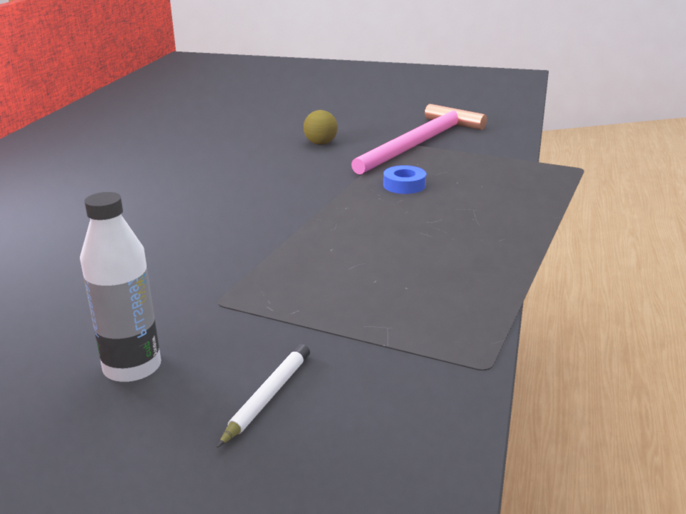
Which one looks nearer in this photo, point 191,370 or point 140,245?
point 140,245

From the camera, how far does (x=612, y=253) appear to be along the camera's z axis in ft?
8.16

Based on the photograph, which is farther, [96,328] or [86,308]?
[86,308]

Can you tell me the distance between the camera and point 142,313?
0.68 m

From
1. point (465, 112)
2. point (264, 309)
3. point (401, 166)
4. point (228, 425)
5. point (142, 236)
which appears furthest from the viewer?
point (465, 112)

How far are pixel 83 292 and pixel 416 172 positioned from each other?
496 millimetres

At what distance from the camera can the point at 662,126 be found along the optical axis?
11.891ft

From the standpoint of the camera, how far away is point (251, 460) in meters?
0.61

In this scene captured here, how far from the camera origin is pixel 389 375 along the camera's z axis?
0.70 m

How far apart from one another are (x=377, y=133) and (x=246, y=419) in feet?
2.54

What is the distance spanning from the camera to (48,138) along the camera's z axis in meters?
1.31

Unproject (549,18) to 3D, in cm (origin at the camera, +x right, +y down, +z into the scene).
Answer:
(90.9, -104.8, 333.7)

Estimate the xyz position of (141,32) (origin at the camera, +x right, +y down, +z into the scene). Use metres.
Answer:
(-0.459, -0.512, 1.731)

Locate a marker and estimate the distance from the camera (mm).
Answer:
(264, 393), 664 mm

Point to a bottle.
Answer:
(118, 292)

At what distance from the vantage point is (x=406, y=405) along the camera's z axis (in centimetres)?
66.7

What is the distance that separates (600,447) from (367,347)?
1.13 m

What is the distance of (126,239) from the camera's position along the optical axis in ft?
2.14

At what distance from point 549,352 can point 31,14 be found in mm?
1451
